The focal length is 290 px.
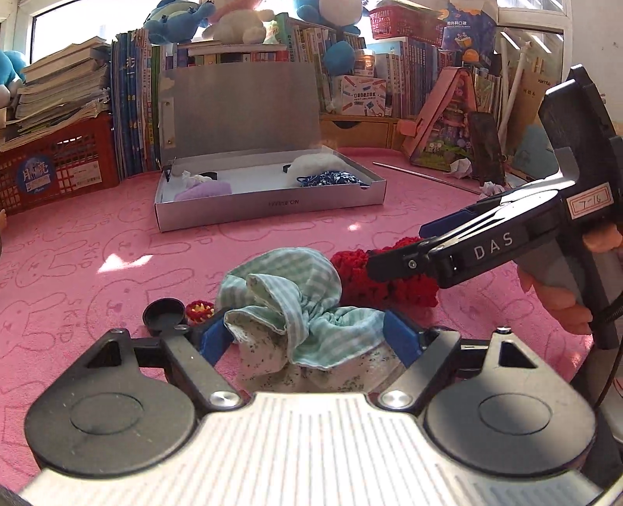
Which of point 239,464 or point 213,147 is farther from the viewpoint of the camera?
point 213,147

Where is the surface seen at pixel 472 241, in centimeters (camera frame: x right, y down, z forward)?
(7.7, -0.1, 12.4)

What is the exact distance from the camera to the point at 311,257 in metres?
0.169

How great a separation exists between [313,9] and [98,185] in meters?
0.590

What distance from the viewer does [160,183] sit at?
14.06 inches

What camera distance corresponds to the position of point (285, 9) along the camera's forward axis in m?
0.499

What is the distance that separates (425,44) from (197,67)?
23.28 inches

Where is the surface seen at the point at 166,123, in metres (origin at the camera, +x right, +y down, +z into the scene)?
(-0.265, -0.222, 0.453)

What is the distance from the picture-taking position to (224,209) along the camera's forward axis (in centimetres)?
31.7

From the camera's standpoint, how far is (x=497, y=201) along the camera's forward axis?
0.193 meters

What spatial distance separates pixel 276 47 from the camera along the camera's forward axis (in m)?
0.493

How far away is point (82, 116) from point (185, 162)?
21.1 centimetres

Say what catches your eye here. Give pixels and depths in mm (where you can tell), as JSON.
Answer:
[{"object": "small black cap", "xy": [163, 313], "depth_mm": 191}, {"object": "green checked scrunchie", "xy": [288, 299]}]

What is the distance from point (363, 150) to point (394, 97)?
17.2 centimetres

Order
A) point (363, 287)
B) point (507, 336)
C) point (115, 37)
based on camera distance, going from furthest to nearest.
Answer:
point (115, 37), point (363, 287), point (507, 336)

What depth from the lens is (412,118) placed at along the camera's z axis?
0.706m

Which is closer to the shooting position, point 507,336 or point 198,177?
point 507,336

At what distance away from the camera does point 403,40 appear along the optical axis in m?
0.584
